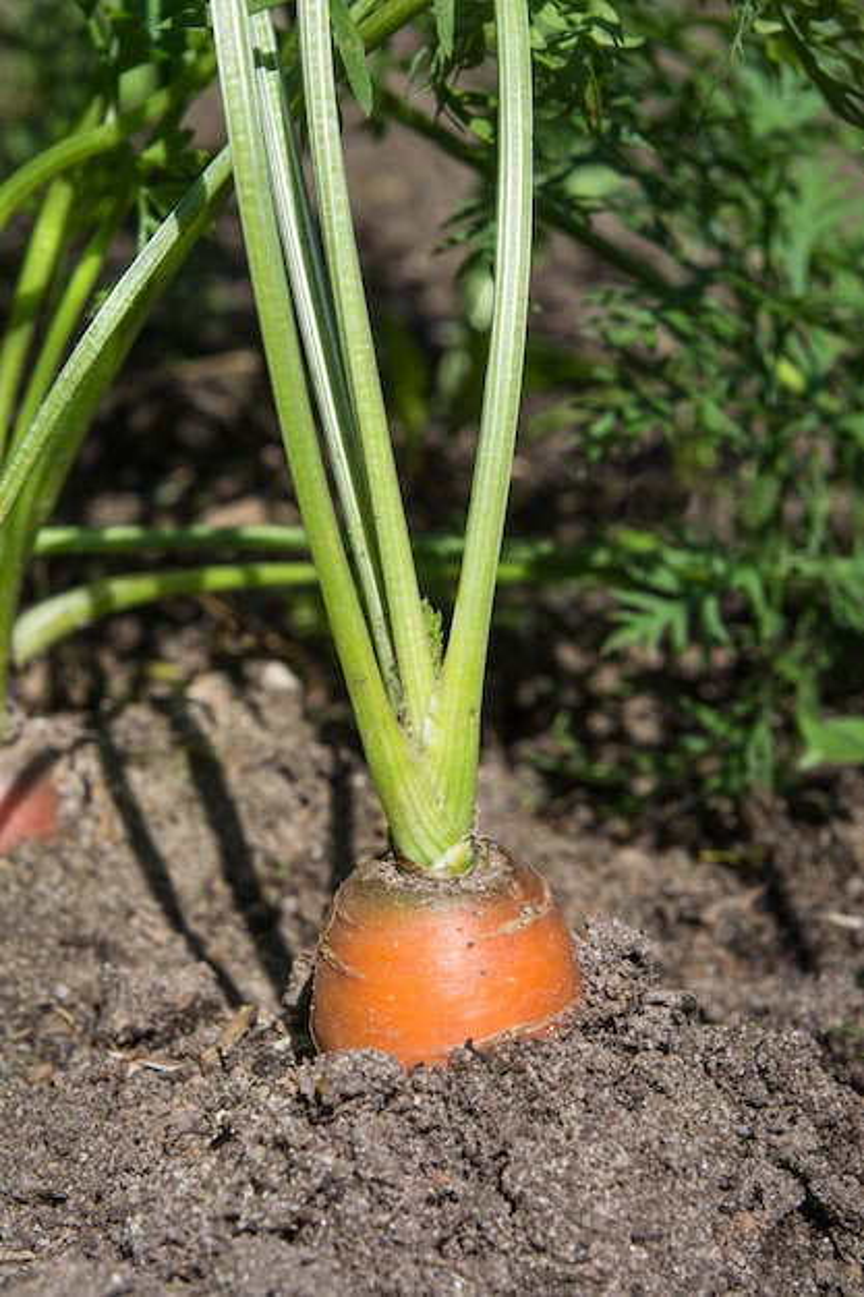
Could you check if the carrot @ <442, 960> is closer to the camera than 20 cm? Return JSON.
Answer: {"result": false}
